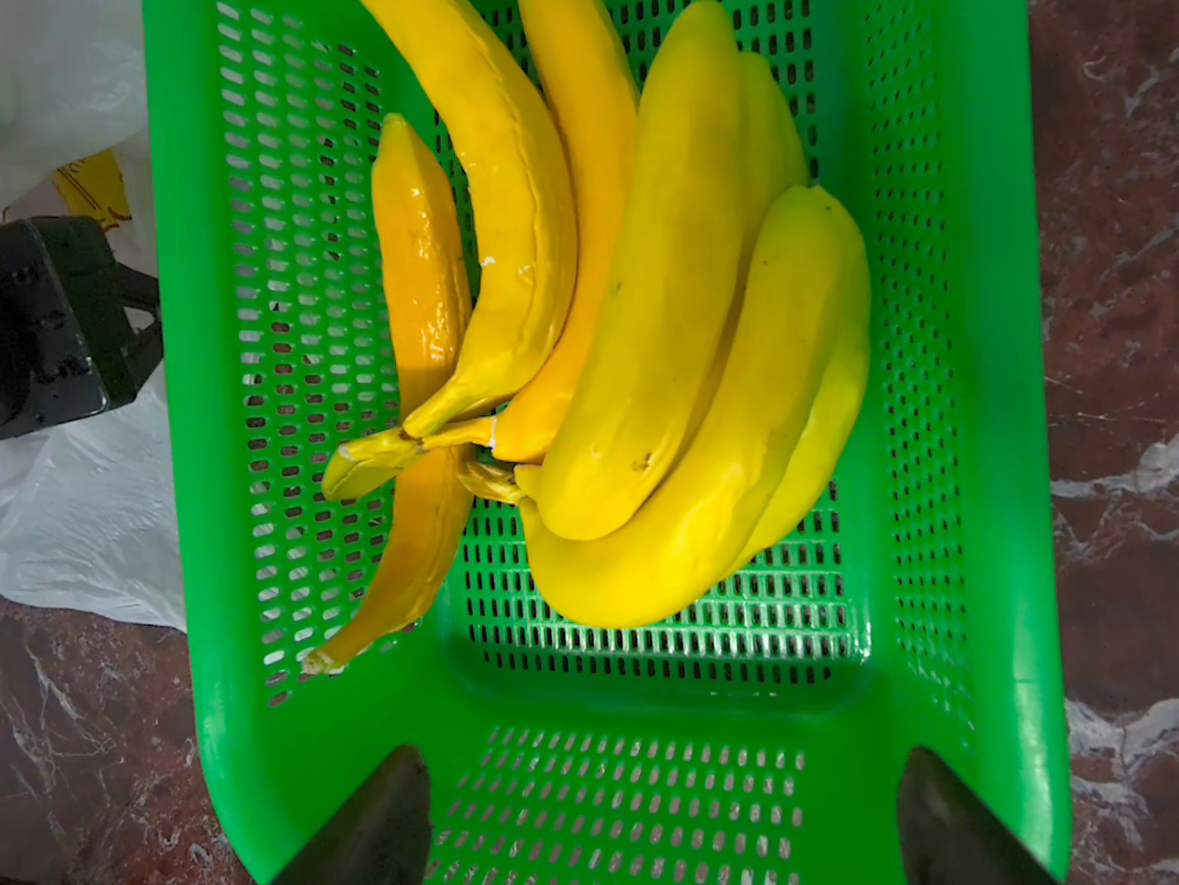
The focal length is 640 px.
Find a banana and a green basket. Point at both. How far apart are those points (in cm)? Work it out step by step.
Banana: at (616, 583), depth: about 19.2 cm
Green basket: at (667, 770), depth: about 24.6 cm
Offset in the image plane: about 8.2 cm
Depth offset = 24.6 - 19.2 = 5.4 cm
Total distance = sqrt(offset in the image plane^2 + depth offset^2) = sqrt(8.2^2 + 5.4^2) = 9.8 cm
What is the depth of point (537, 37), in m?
0.230
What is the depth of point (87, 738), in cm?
37.4
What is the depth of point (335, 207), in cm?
26.4
